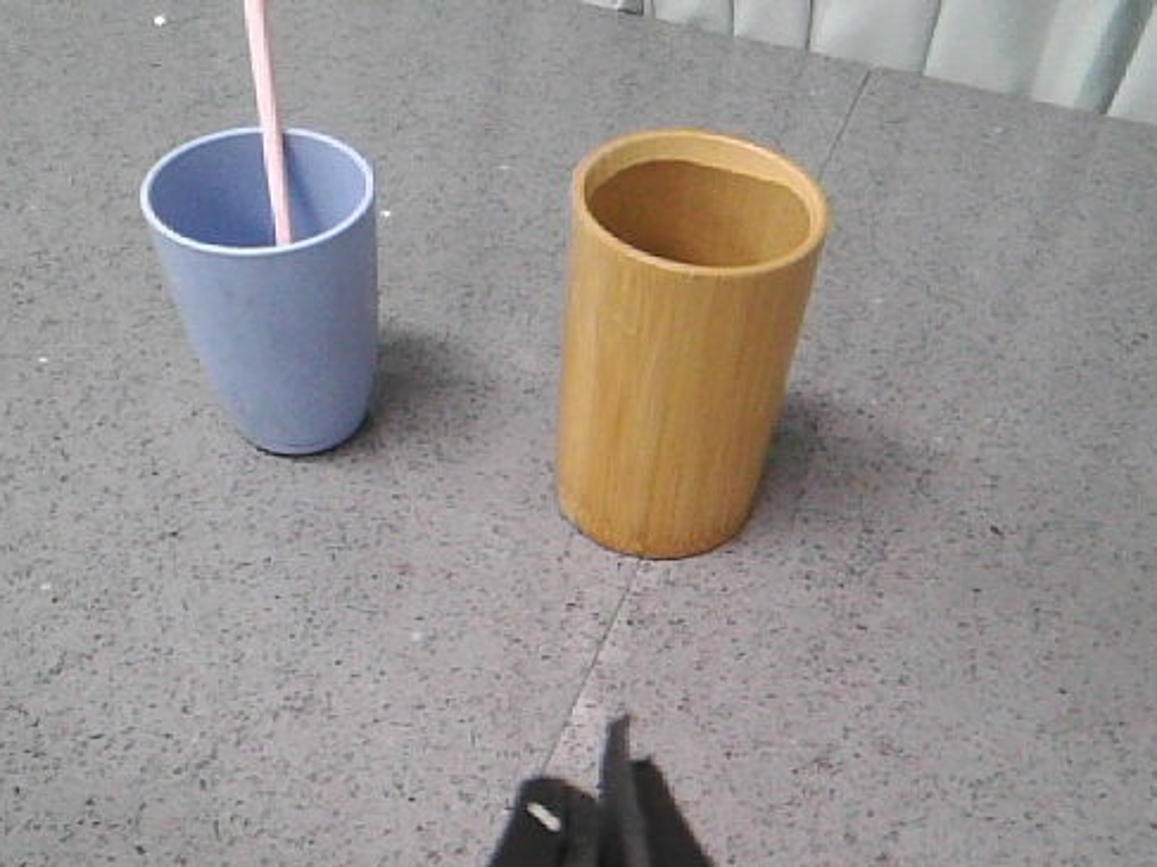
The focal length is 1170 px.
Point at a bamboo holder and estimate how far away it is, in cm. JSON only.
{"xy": [699, 231], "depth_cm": 41.4}
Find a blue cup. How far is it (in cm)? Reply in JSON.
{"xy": [281, 319], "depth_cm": 40.3}
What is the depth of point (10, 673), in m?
0.393
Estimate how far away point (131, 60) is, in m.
0.676
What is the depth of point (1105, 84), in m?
0.683
